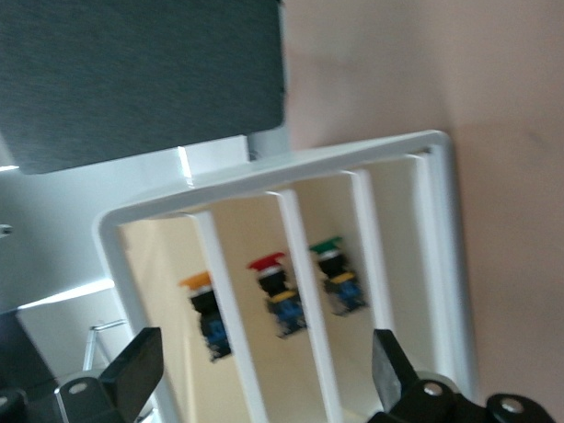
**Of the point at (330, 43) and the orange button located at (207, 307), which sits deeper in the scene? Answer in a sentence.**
Between the point at (330, 43) and the orange button located at (207, 307), the object deeper in the scene is the point at (330, 43).

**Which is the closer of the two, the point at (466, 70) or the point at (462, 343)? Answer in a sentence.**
Of the point at (466, 70) and the point at (462, 343), the lower depth value goes to the point at (466, 70).

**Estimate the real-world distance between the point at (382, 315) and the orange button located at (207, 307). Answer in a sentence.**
A straight line from the point at (382, 315) to the orange button located at (207, 307) would be 159 mm long.

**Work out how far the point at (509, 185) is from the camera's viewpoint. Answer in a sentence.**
The depth of the point at (509, 185) is 266 mm.

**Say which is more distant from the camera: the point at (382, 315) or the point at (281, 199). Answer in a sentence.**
From the camera's viewpoint, the farther of the point at (382, 315) and the point at (281, 199) is the point at (382, 315).

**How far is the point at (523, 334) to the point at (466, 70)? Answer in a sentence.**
The real-world distance between the point at (523, 334) and the point at (466, 70) is approximately 220 mm.

